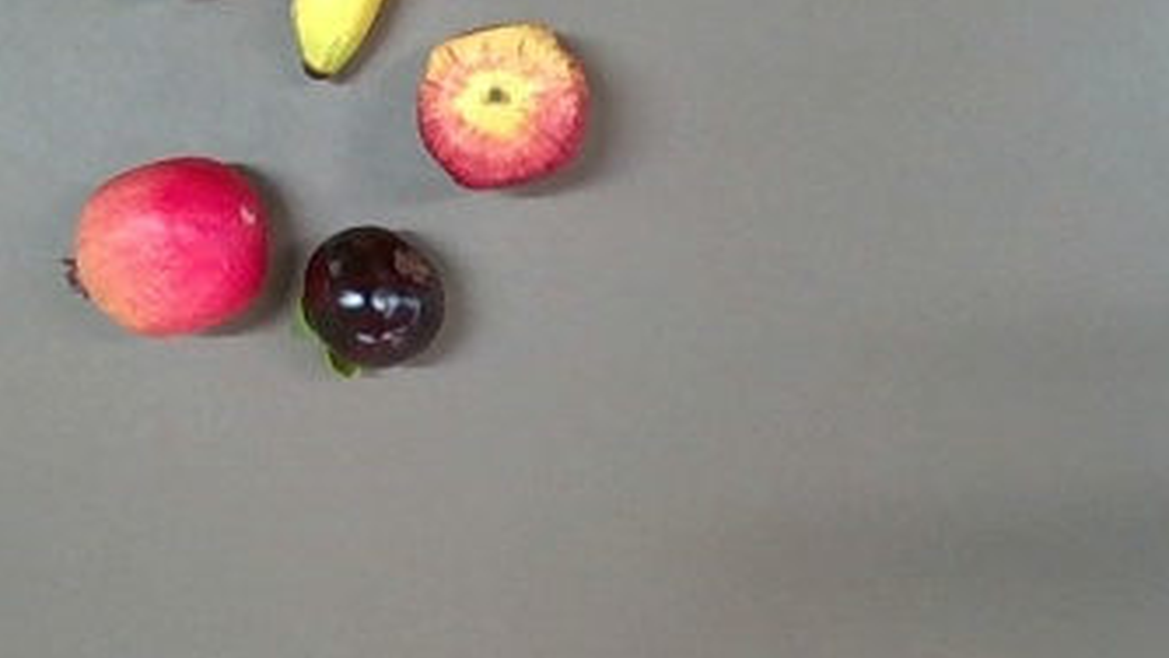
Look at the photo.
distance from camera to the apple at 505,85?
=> It's 20.9 in away.
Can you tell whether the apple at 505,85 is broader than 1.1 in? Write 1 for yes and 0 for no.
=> 1
